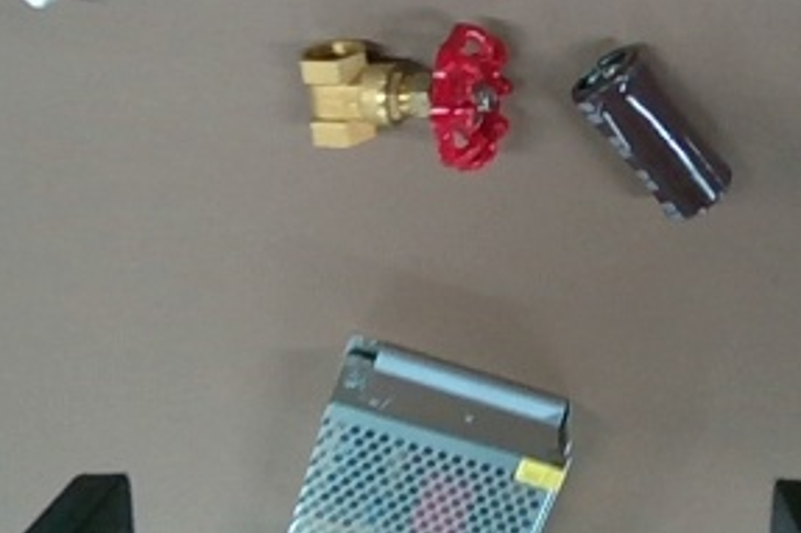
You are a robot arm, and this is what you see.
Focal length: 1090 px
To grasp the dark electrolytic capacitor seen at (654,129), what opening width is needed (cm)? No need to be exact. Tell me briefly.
Roughly 3 cm.
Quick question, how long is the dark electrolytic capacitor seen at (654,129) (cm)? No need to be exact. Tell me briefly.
Roughly 7 cm at its longest.
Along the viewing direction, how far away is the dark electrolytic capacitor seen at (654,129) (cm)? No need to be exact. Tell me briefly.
Roughly 38 cm from the viewpoint.
